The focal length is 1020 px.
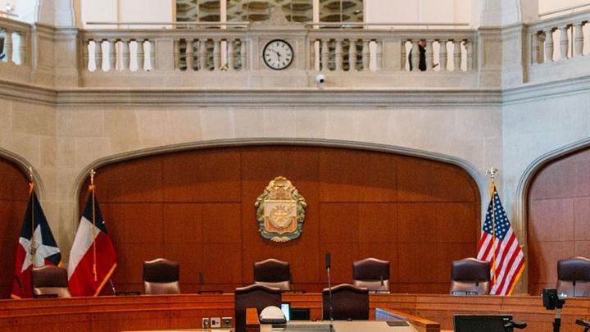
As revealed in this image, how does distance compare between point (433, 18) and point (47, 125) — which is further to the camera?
point (433, 18)

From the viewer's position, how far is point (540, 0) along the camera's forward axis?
15484 mm

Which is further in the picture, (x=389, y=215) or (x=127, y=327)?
(x=389, y=215)

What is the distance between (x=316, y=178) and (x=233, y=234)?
134cm

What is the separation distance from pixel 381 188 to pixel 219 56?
2.78m

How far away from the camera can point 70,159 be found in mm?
13406

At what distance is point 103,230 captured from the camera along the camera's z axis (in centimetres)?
1304

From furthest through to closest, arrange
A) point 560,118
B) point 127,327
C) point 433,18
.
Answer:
point 433,18 → point 560,118 → point 127,327

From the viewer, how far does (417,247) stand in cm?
1358

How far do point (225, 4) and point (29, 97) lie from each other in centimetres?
397

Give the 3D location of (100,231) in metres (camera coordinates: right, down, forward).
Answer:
(-2.48, 0.84, 13.01)

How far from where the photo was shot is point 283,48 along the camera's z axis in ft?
44.3

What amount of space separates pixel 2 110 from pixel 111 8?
3463 mm

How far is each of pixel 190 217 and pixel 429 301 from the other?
369cm

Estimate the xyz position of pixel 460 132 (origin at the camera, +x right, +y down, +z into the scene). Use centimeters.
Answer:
(220, -45, 1358)

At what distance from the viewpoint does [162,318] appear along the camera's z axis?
36.3 ft

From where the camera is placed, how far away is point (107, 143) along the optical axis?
44.1 feet

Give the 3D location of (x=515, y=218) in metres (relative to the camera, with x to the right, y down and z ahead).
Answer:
(2.87, 0.68, 13.29)

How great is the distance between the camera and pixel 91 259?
12.9m

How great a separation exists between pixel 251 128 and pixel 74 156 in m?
2.36

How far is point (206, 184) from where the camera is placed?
1359 centimetres

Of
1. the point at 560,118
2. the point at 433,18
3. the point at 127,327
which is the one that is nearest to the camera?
the point at 127,327
